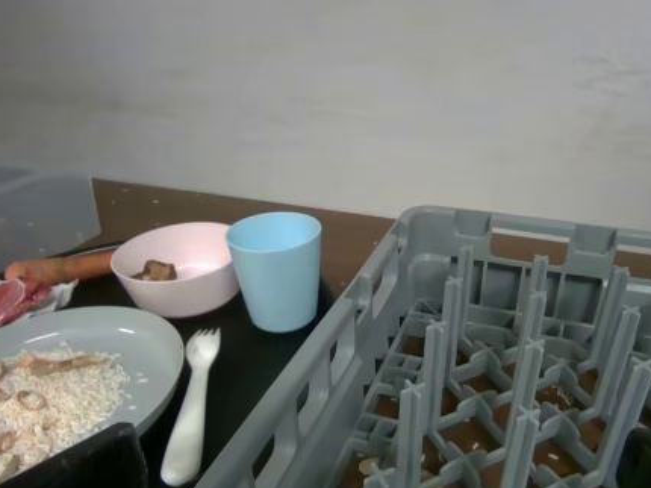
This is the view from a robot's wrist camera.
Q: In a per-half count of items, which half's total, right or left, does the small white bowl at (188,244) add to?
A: Left.
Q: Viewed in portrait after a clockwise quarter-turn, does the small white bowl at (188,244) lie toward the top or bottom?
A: Top.
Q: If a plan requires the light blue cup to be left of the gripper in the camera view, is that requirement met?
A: Yes.
